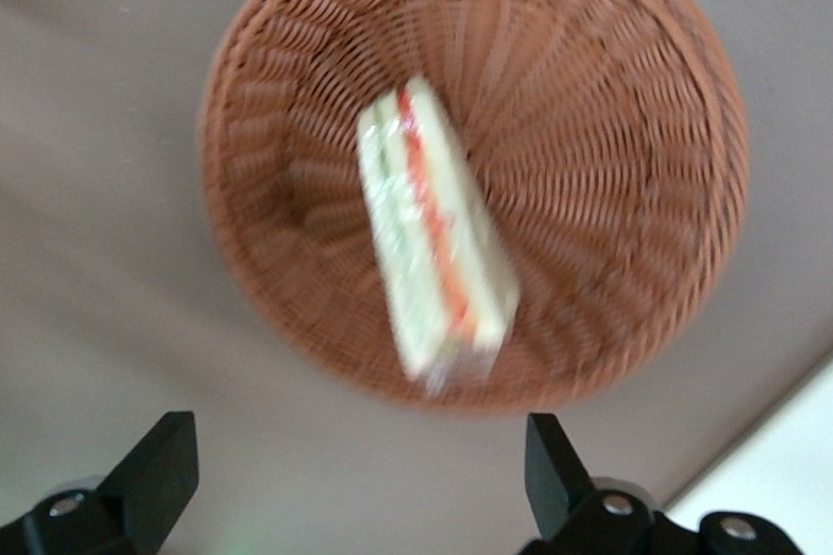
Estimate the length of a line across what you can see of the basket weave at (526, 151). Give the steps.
Real size ≈ 28.4 cm
Edges: (203, 151), (745, 151)
Size in pixels = 745 - 203 = 542 px
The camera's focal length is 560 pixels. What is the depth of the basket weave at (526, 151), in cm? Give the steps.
Distance from the camera = focal length · real size / size in pixels = 560 · 28.4 / 542 = 29.3 cm
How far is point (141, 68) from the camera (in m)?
0.359
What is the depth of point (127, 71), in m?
0.362
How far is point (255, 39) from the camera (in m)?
0.290
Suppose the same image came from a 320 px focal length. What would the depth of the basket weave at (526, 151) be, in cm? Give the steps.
Distance from the camera = focal length · real size / size in pixels = 320 · 28.4 / 542 = 16.8 cm
